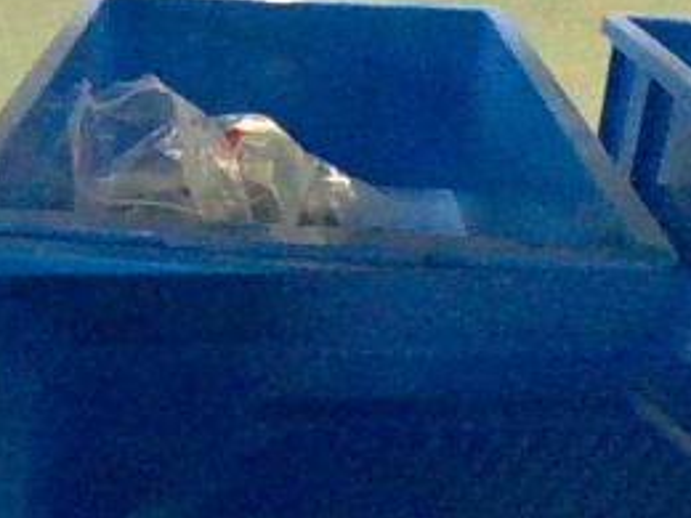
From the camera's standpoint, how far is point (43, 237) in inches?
18.99

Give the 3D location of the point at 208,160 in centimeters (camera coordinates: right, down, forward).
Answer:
(-9.2, -6.5, 71.4)

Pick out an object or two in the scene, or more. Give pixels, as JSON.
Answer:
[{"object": "clear bag", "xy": [200, 160]}, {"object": "bin", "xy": [306, 134]}]

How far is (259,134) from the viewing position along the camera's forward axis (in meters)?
0.845

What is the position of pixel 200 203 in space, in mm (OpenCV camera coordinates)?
(-94, -36, 691)

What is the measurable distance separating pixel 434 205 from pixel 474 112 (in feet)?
0.271

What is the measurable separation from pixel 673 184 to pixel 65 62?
435 millimetres

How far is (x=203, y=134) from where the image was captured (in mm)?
728

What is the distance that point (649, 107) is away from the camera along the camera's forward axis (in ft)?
2.754

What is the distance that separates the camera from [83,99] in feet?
2.528

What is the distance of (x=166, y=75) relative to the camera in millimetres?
929

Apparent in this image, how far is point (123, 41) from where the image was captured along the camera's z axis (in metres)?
0.911

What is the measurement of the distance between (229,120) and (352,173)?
0.438ft

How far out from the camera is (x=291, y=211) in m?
0.779

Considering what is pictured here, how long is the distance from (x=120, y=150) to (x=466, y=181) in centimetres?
30.7
